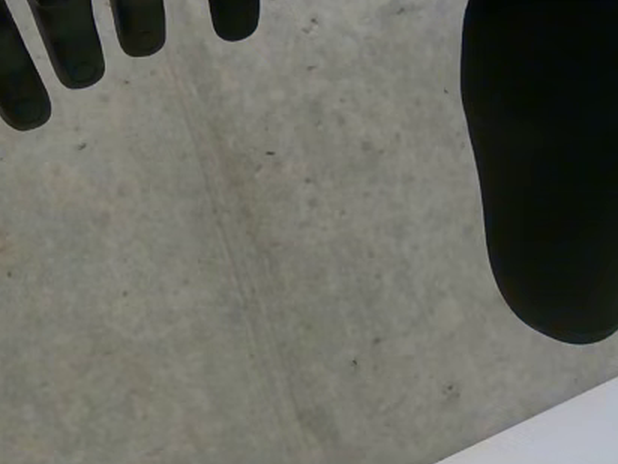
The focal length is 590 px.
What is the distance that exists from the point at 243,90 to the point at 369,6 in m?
0.214

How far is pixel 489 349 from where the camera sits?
79.3 cm

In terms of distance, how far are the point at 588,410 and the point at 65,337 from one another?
0.642 meters

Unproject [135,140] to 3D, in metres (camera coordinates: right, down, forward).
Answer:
(-0.199, -0.105, 0.659)

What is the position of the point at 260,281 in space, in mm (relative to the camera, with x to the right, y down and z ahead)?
(-59, 58, 694)

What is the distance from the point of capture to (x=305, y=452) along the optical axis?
691 mm

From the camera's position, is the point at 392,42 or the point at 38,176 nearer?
the point at 38,176

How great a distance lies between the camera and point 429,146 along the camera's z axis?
2.606ft

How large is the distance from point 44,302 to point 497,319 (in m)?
0.566

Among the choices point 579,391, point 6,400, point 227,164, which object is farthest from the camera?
point 579,391

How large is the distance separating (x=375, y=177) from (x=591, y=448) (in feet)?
1.274

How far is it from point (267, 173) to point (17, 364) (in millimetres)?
353

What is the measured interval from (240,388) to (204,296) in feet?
0.372

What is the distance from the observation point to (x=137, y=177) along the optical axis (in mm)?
655

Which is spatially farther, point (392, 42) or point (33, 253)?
point (392, 42)

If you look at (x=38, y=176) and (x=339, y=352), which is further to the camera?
(x=339, y=352)

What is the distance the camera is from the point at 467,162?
2.664 feet

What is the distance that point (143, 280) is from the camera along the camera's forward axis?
64.5cm

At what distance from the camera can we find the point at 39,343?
1.965ft

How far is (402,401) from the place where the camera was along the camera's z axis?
2.433 feet

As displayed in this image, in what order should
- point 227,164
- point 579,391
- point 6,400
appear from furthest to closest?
1. point 579,391
2. point 227,164
3. point 6,400

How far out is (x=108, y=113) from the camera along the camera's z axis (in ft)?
2.136

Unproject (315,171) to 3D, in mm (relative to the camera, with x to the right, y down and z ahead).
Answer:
(7, -74, 734)
